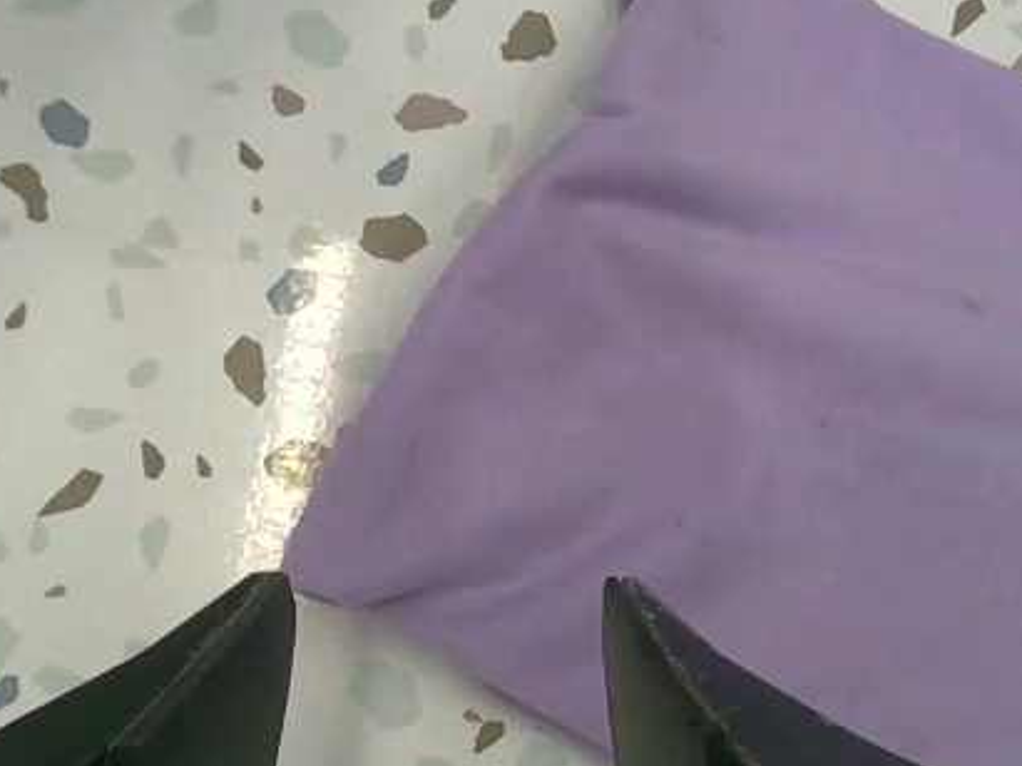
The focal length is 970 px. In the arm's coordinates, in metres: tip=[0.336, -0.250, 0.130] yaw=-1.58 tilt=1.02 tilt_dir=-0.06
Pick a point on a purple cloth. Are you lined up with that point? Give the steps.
Purple cloth: at (861, 341)
Spot straight below the gripper: (430, 601)
Offset right in the picture ≈ 0.114 m
Offset up in the picture ≈ 0.069 m
Picture right, in the arm's axes = (cos(yaw), sin(yaw)) = (cos(-1.58), sin(-1.58)) = (-0.009, -1.000)
Picture up, in the arm's axes = (-sin(yaw), cos(yaw)) = (1.000, -0.009)
Move = offset right * picture right + offset up * picture up = 0.114 * (-0.009, -1.000) + 0.069 * (1.000, -0.009) = (0.068, -0.115) m
New position = tip + move = (0.336, -0.250) + (0.068, -0.115) = (0.404, -0.365) m
Length of the move = sqrt(0.068^2 + (-0.115)^2) = 0.134 m
Lined up (within 0.02 m)? 0.134 >= 0.02, so no
